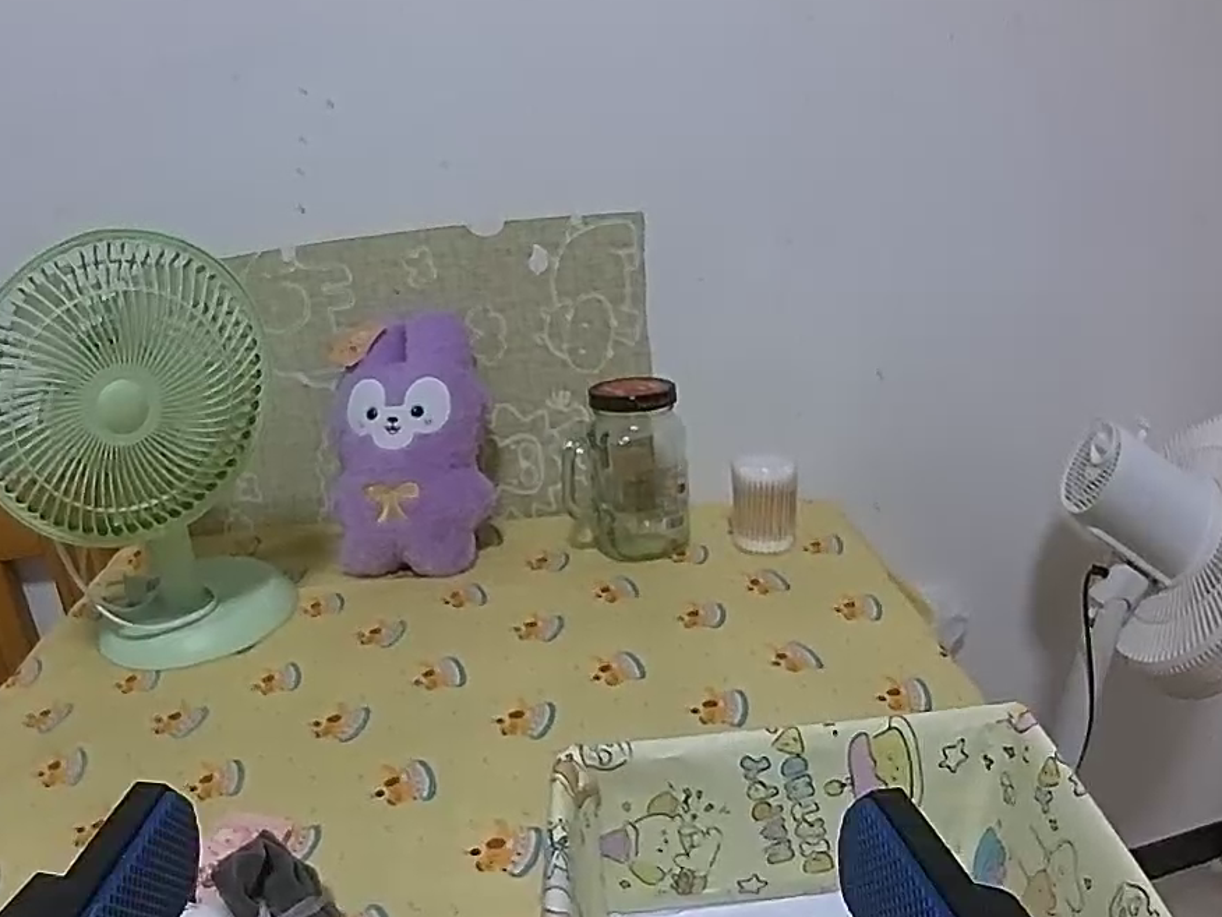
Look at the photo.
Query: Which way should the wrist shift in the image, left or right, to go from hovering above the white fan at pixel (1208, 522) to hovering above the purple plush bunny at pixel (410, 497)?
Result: left
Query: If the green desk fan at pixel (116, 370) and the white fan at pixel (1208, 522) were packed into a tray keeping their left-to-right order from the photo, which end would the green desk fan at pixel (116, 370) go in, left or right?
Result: left
